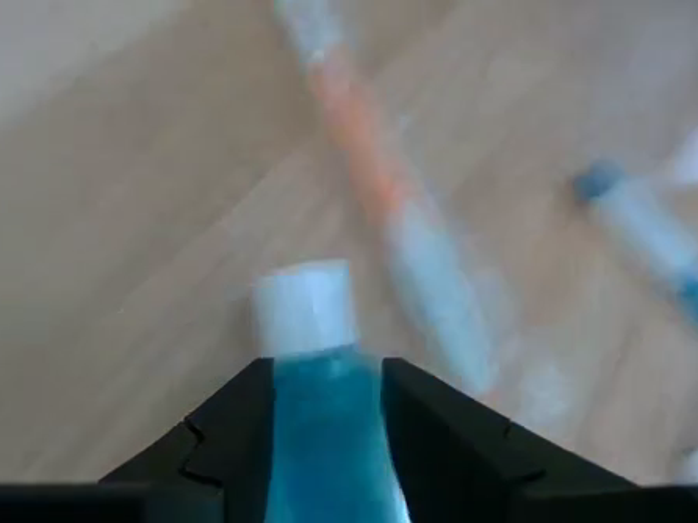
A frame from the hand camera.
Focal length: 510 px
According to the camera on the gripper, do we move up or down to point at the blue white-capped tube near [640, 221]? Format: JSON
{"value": "up"}

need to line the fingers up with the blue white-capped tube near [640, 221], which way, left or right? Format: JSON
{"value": "right"}

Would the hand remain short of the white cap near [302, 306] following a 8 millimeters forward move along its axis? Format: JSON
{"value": true}

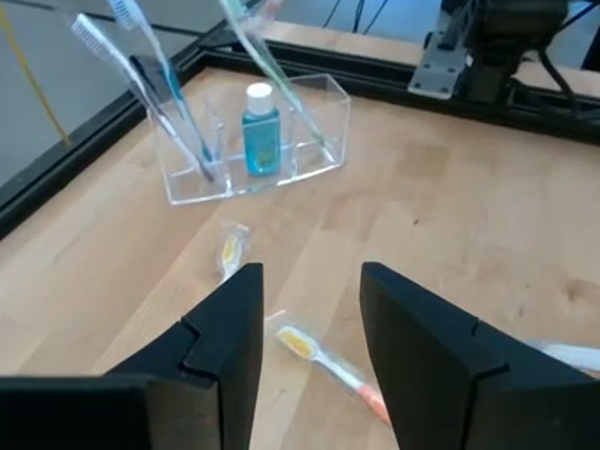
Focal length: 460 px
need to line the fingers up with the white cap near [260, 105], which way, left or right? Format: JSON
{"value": "left"}

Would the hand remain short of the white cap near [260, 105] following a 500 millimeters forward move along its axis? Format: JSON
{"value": false}

